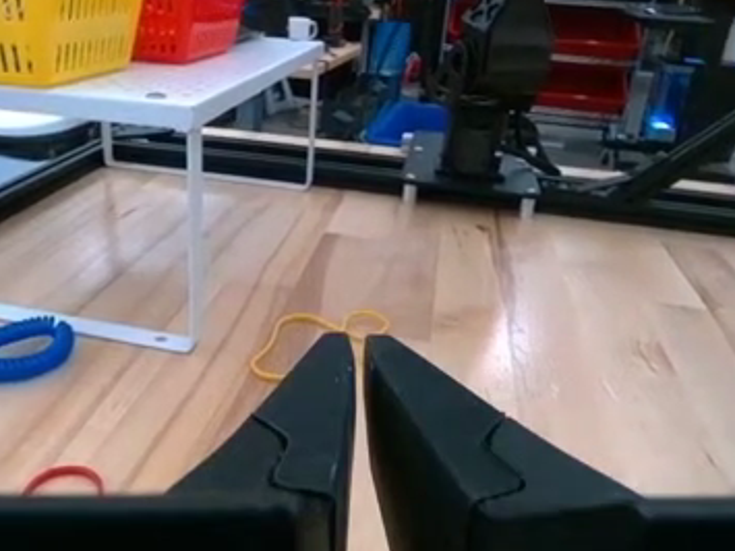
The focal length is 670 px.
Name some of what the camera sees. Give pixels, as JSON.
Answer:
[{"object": "red band", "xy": [63, 481]}]

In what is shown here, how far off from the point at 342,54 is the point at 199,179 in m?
1.923

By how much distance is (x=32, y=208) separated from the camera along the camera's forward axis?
53.6cm

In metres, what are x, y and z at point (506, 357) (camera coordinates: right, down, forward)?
(0.078, 0.047, 0.397)

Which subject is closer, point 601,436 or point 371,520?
point 371,520

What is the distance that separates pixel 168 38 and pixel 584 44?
3.688m

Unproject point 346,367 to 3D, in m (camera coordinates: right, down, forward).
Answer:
(-0.003, 0.012, 0.092)

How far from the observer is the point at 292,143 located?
69.2cm

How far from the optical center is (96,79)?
1.123 feet

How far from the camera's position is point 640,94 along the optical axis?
141.82 inches

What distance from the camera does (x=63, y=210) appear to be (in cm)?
53.7

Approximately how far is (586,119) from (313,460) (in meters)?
3.919

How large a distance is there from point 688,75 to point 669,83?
0.306 ft

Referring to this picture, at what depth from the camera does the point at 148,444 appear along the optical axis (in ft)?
0.967

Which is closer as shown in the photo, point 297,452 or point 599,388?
point 297,452

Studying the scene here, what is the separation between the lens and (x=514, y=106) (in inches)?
24.49

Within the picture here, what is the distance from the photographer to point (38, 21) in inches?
11.47

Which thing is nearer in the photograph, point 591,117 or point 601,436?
point 601,436
